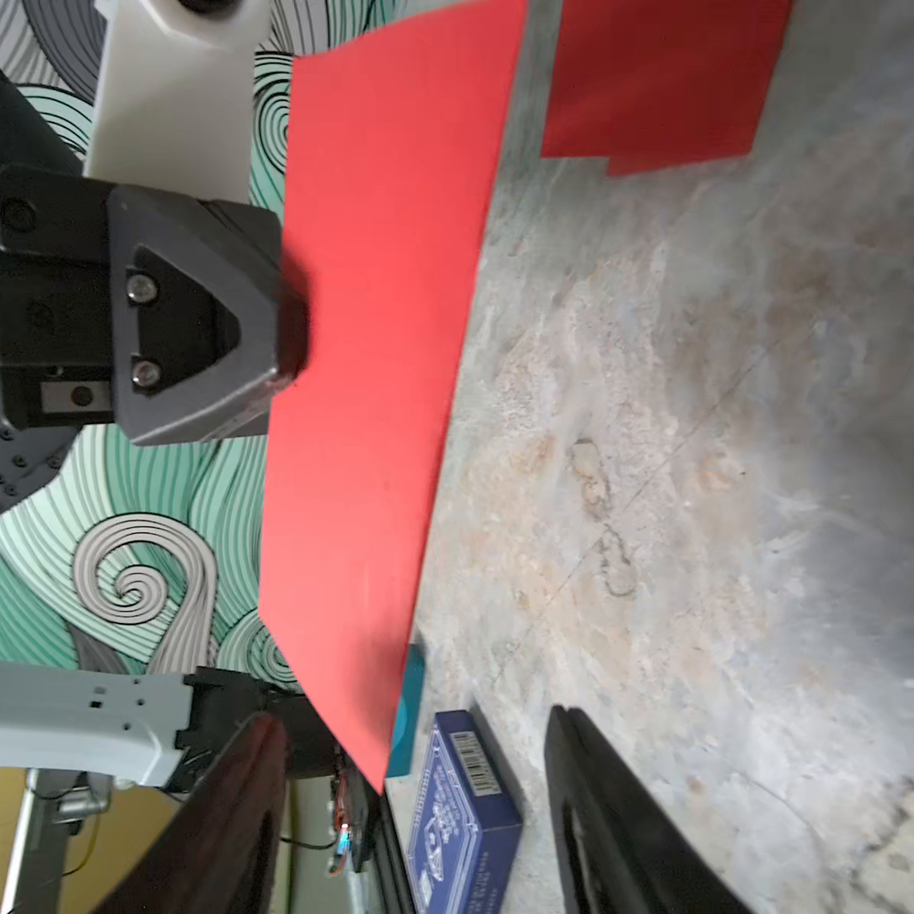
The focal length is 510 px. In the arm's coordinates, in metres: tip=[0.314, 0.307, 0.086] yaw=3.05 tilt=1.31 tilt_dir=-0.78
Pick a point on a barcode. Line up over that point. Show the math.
Barcode: pixel (464, 740)
Where the gripper would land: (744, 707)
Gap right in the picture ~ -0.142 m
Gap up in the picture ~ -0.046 m
Picture right, in the arm's axes = (cos(yaw), sin(yaw)) = (cos(3.05), sin(3.05)) = (-0.996, 0.091)
Picture up, in the arm's axes = (-sin(yaw), cos(yaw)) = (-0.091, -0.996)
Move = gap right * picture right + gap up * picture up = -0.142 * (-0.996, 0.091) + (-0.046) * (-0.091, -0.996) = (0.146, 0.033) m
New position = tip + move = (0.314, 0.307) + (0.146, 0.033) = (0.460, 0.340) m
Distance to move = sqrt(0.146**2 + 0.033**2) = 0.150 m
Lined up already (within 0.02 m)? 0.150 >= 0.02, so no
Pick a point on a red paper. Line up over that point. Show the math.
Red paper: pixel (399, 103)
Where the gripper would land: (744, 707)
Gap right in the picture ~ 0.033 m, ignoring height (the point only appears left of the landing spot because of the viewpoint)
Gap up in the picture ~ 0.095 m
Picture right, in the arm's axes = (cos(yaw), sin(yaw)) = (cos(3.05), sin(3.05)) = (-0.996, 0.091)
Picture up, in the arm's axes = (-sin(yaw), cos(yaw)) = (-0.091, -0.996)
Move = gap right * picture right + gap up * picture up = 0.033 * (-0.996, 0.091) + 0.095 * (-0.091, -0.996) = (-0.042, -0.092) m
New position = tip + move = (0.314, 0.307) + (-0.042, -0.092) = (0.272, 0.215) m
Distance to move = sqrt((-0.042)**2 + (-0.092)**2) = 0.101 m
Lined up already (within 0.02 m)? 0.101 >= 0.02, so no
